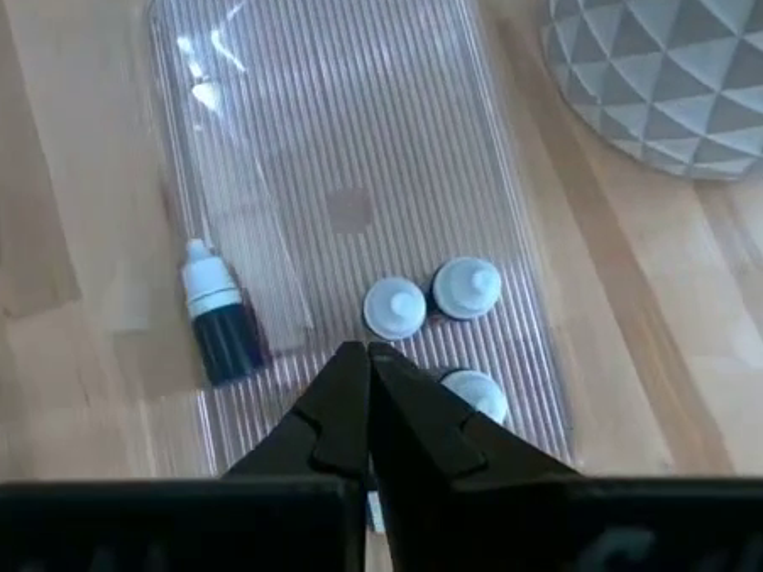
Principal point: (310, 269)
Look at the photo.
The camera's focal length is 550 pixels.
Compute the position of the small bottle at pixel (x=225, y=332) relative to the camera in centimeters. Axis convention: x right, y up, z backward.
(-2.9, -2.0, -17.3)
